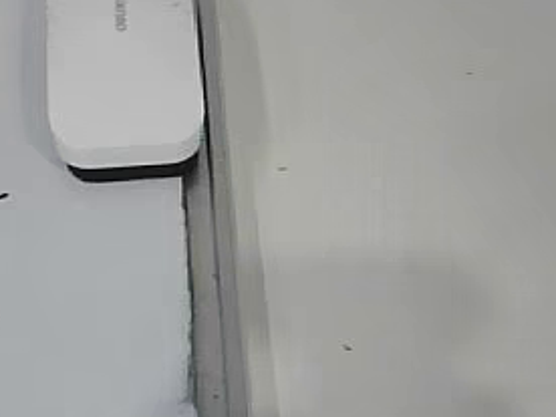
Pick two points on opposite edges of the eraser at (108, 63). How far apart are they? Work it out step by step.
Physical size: about 6.1 cm
Edges: (45, 69), (198, 55)
Apparent size = sqrt((198 - 45)^2 + (69 - 55)^2) = 154 px
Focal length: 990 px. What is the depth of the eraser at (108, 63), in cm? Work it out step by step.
Depth = focal length * physical size / apparent size = 990 * 6.1 / 154 = 39.2 cm
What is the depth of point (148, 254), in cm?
38.0
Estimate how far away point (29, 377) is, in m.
0.347
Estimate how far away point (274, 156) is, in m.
0.425
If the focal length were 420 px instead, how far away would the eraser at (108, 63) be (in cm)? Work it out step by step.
Depth = focal length * physical size / apparent size = 420 * 6.1 / 154 = 16.6 cm
